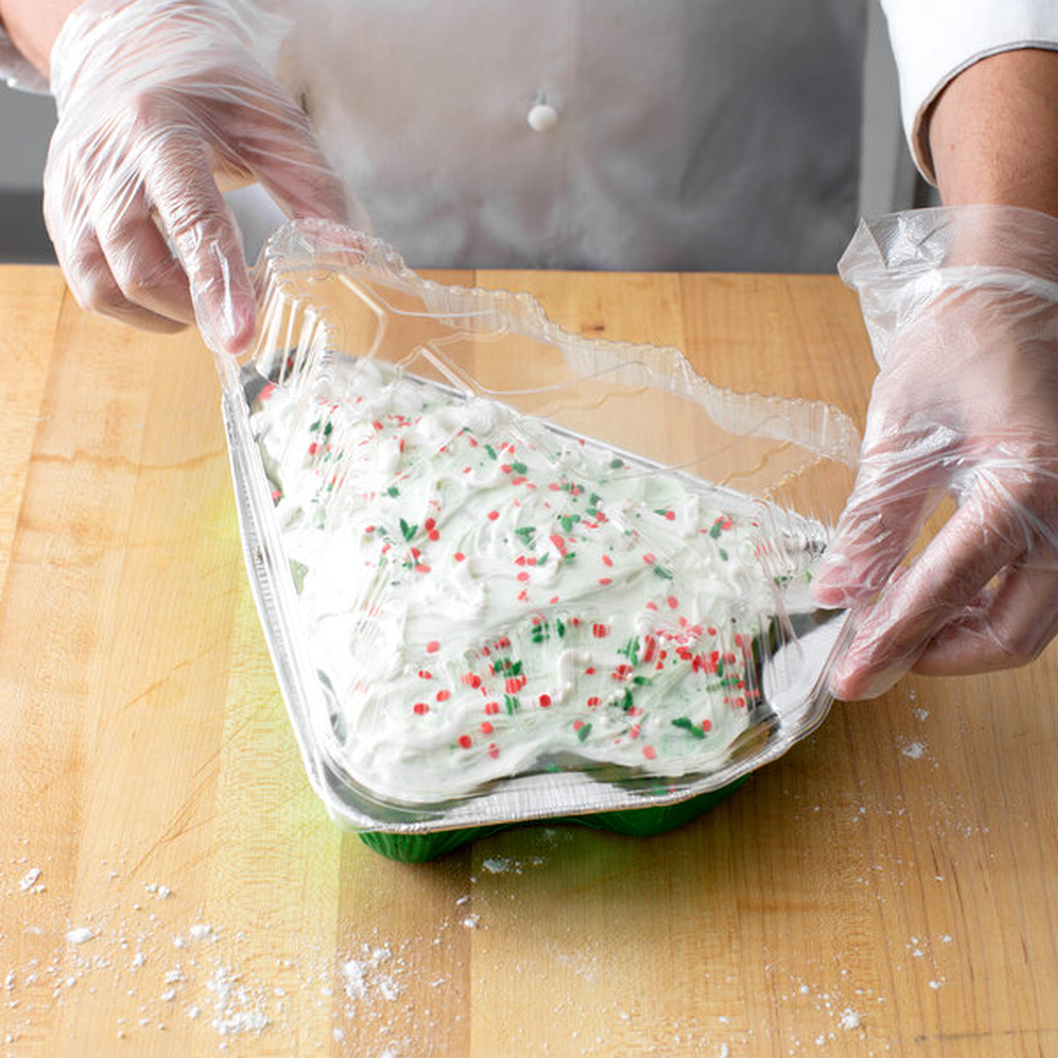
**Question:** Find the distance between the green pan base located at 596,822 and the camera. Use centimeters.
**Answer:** 69.0cm

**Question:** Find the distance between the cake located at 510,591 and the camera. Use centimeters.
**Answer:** 67.4cm

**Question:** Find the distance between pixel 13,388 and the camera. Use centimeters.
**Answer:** 85.4cm

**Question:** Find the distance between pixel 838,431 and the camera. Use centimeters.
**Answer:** 74.5cm

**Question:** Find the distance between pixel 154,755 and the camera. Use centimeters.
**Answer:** 71.8cm

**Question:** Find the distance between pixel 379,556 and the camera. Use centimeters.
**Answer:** 67.8cm

